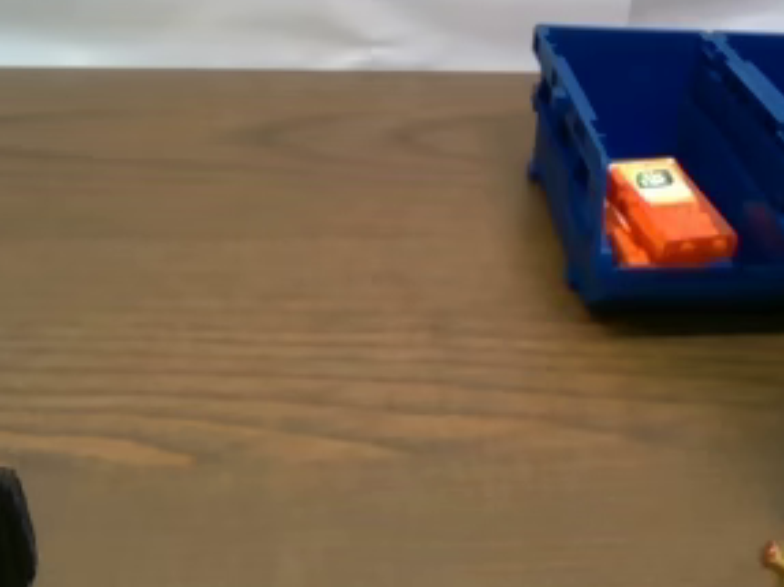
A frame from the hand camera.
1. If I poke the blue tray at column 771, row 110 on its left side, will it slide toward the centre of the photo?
no
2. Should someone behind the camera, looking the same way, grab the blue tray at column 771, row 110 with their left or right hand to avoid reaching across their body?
right
